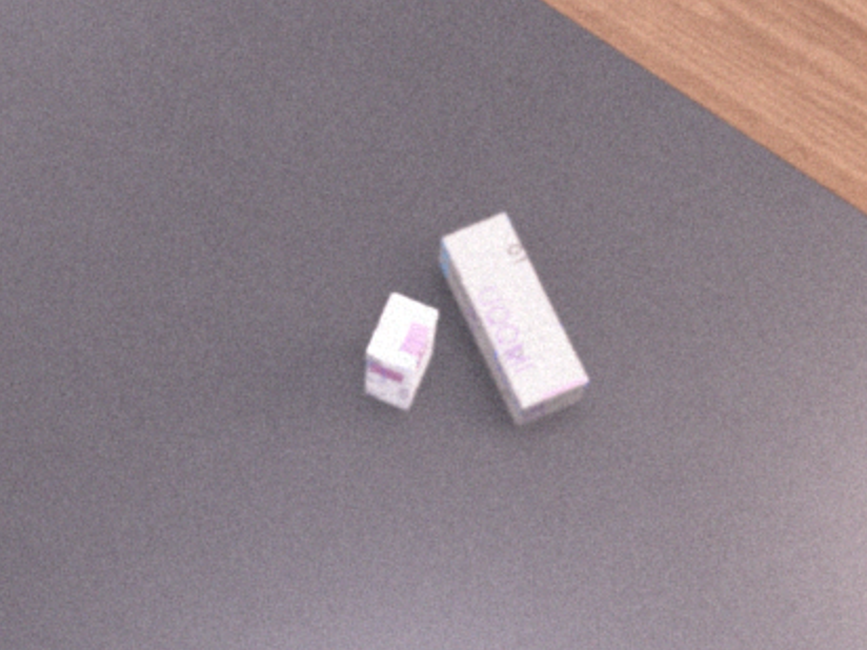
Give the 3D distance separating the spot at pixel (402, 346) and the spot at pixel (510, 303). 6.2 cm
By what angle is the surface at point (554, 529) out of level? 0 degrees
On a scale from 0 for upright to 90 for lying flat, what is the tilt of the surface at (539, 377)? 90 degrees
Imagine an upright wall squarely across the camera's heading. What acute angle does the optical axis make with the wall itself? 19 degrees
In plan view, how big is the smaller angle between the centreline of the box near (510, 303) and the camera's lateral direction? 66 degrees
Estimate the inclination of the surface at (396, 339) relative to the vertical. 90 degrees
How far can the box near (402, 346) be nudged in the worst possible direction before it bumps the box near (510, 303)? 2.1 cm
